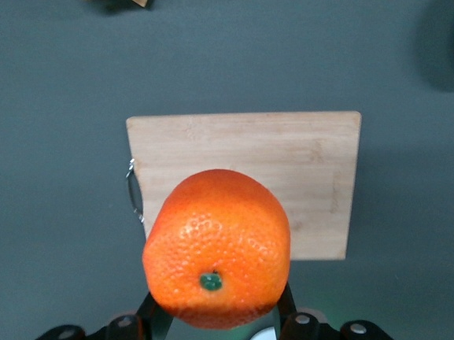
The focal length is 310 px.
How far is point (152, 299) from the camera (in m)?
0.134
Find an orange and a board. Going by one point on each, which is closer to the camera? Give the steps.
Orange: pixel (218, 247), depth ≈ 11.7 cm
Board: pixel (247, 145), depth ≈ 43.9 cm
Depths: 11.7 < 43.9
Closer: orange
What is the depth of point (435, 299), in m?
0.545
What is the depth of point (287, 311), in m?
0.125
